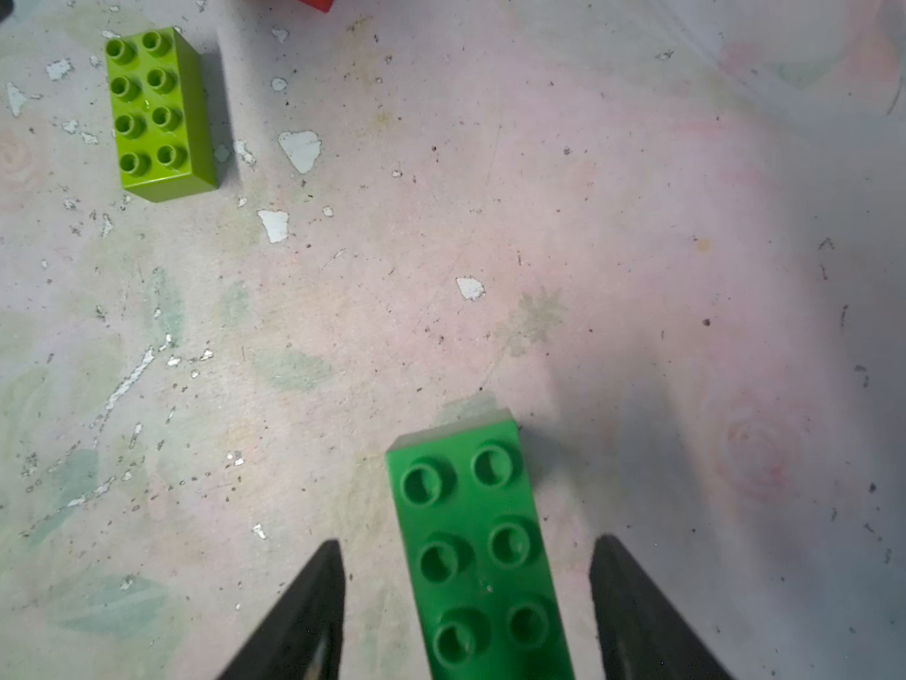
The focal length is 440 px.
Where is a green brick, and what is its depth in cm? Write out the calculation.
Pixel: (480, 575)
Edge pixels: (409, 577), (543, 547)
Apparent size = √((543 - 409)² + (577 - 547)²) = 137 px
Actual size ≈ 3.0 cm
Depth = focal length · actual size / apparent size = 440 · 3.0 / 137 = 9.6 cm
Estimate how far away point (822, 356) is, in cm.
20.0
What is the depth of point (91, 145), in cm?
21.6
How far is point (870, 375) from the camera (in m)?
0.20
